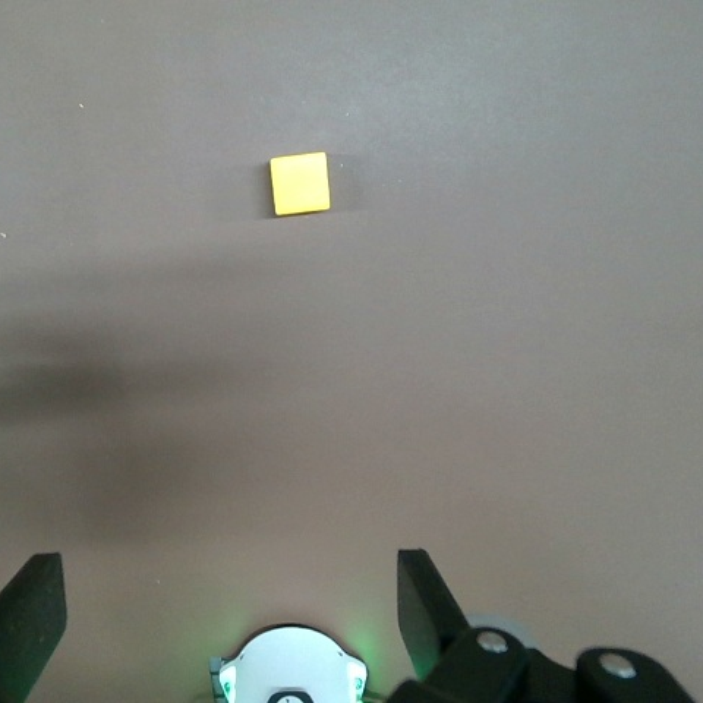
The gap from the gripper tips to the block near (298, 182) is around 16.4 in.
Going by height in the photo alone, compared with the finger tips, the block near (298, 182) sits higher.
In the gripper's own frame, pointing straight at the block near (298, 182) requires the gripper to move up.
